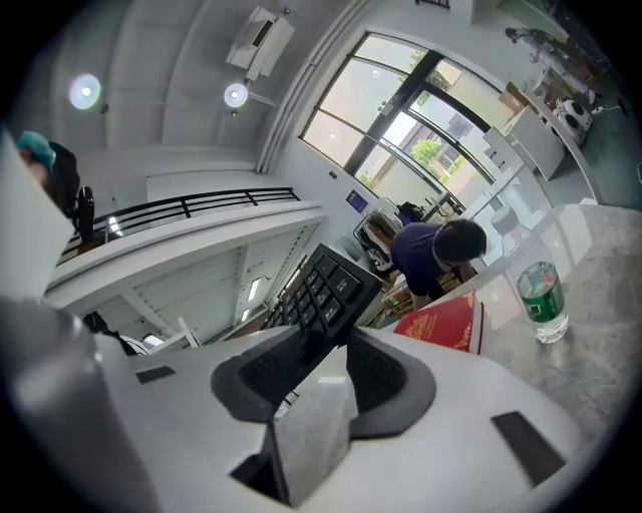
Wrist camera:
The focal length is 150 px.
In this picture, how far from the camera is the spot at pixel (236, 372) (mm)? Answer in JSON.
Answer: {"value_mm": 51}
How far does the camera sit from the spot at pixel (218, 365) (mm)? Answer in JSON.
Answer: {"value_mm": 48}
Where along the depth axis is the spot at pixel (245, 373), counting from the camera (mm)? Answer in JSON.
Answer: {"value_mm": 54}
